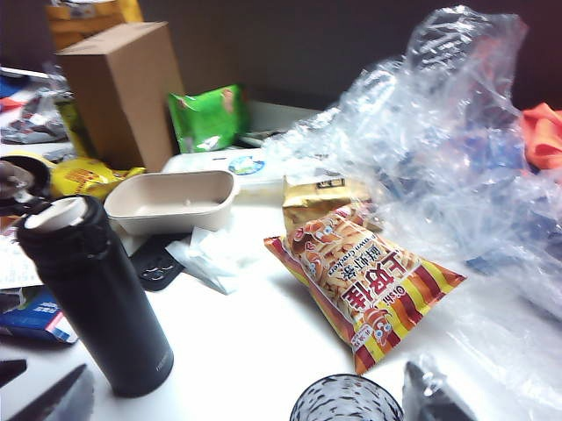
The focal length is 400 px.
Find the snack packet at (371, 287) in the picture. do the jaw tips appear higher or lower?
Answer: Lower.
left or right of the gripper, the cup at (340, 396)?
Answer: Right.
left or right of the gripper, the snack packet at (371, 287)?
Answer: Right.
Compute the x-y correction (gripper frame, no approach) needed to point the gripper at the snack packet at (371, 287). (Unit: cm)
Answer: Right: 9.0 cm, then down: 19.3 cm.
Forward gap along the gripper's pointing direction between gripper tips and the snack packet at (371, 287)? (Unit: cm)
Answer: 23.9 cm.
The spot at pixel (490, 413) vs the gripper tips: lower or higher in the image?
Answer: Lower.
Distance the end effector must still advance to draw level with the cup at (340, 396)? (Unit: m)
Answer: 0.120 m.
